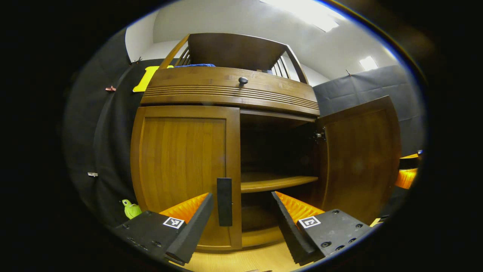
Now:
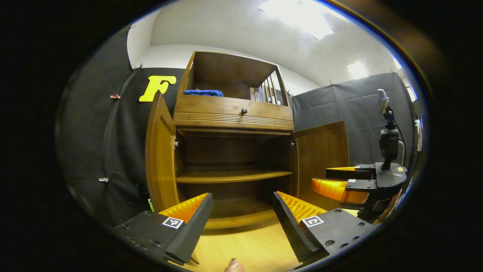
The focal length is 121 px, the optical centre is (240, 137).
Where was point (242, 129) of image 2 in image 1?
[241, 107]
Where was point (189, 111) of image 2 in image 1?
[164, 85]
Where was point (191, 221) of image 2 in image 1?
on the gripper
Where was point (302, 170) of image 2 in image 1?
[333, 173]
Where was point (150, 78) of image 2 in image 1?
[147, 68]
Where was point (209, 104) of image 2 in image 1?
[193, 75]
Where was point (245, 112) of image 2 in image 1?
[245, 81]
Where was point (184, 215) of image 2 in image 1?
on the gripper
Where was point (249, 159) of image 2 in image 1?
[257, 158]
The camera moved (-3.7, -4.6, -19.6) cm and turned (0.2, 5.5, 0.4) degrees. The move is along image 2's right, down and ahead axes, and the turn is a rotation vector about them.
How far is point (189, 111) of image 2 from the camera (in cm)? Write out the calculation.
Same point in image 1: (164, 85)
Lens distortion: too large to triangulate
Estimated depth ≈ 43.4 cm
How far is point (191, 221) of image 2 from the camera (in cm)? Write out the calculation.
Same point in image 1: it moves with the camera, so can't triangulate
Estimated depth ≈ 7.0 cm
